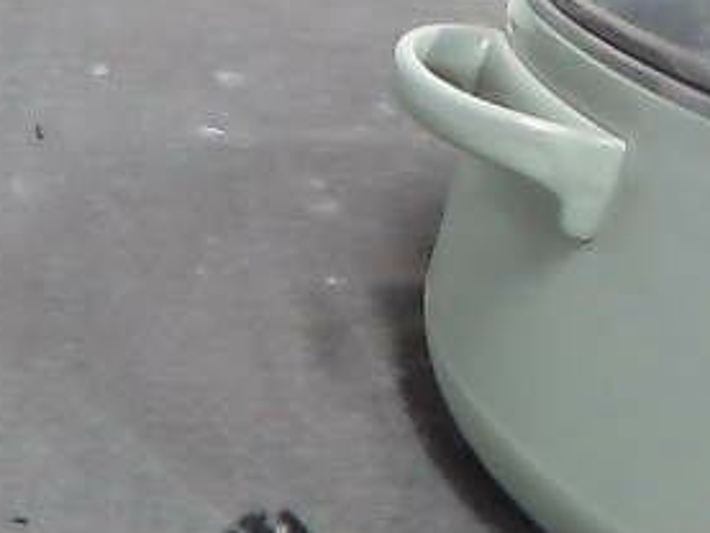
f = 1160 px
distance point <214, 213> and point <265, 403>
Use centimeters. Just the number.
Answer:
12.9
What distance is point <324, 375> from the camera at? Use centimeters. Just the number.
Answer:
38.2
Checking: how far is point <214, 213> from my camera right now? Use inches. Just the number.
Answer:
18.5
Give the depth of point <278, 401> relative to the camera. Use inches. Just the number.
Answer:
14.4
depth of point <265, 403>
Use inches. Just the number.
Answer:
14.3
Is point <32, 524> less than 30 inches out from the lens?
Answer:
yes
